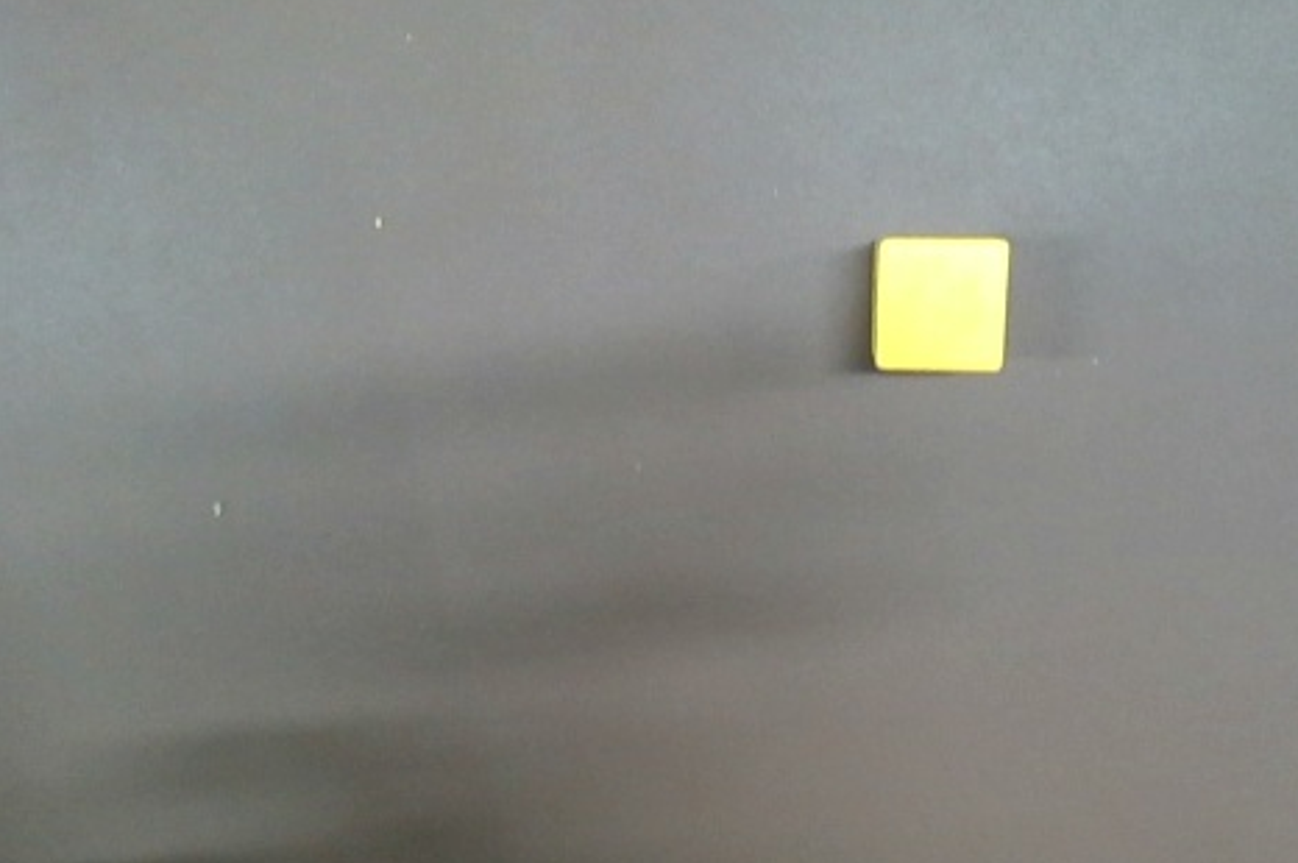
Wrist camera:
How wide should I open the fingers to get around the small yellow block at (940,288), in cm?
5.1
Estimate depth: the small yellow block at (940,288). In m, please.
0.424
